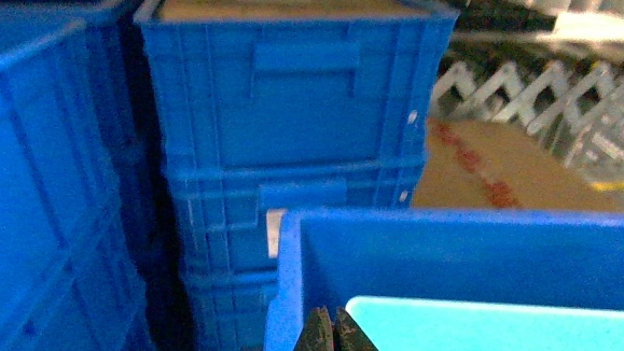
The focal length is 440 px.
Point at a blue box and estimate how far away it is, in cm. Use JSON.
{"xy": [259, 94], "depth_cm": 44.8}
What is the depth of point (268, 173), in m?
0.494
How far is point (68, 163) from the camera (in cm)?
37.2
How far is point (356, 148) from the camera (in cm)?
50.6
